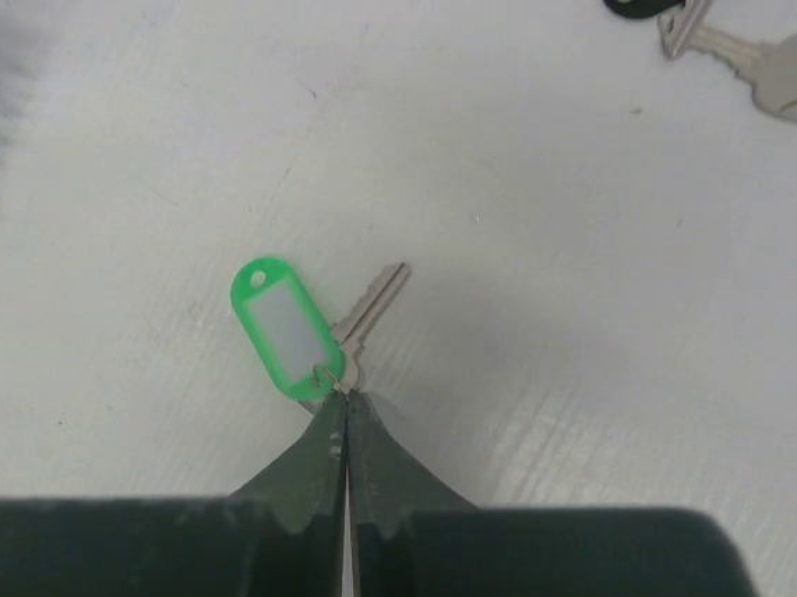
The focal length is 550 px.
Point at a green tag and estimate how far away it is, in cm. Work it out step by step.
Pixel: (277, 313)
Opposite edges: (255, 347), (319, 312)
Span in pixels = sqrt((319 - 255)^2 + (347 - 312)^2) = 73 px
Actual span ≈ 2.3 cm
Depth = focal length * actual span / span in pixels = 550 * 2.3 / 73 = 17.3 cm
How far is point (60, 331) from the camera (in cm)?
18.2
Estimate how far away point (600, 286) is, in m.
0.157
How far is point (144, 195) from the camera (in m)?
0.182
